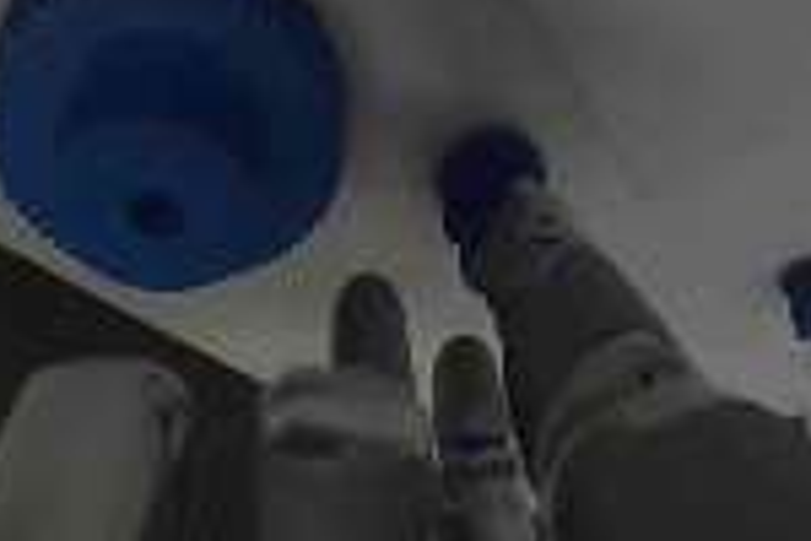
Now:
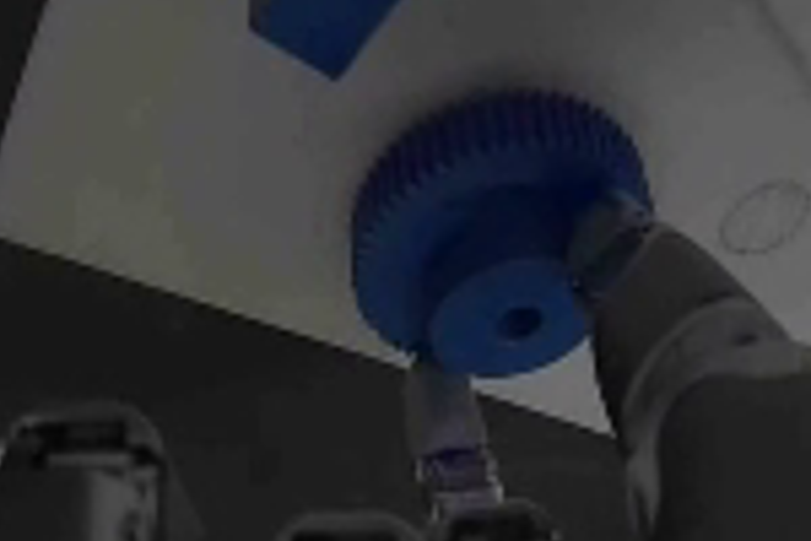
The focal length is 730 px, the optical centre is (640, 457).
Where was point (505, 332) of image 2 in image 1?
[140, 224]
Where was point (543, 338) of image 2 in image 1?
[190, 245]
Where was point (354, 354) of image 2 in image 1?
[14, 246]
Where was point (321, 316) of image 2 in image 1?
out of view
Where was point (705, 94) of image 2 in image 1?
out of view
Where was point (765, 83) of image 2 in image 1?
out of view
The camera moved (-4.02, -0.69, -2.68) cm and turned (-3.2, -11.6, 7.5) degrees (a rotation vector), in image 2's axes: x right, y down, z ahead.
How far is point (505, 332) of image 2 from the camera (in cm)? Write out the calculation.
In image 1: (140, 224)
Lens distortion: too large to triangulate
Depth ≈ 14.3 cm
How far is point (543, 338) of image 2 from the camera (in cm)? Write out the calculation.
In image 1: (190, 245)
Lens distortion: too large to triangulate
Depth ≈ 14.6 cm
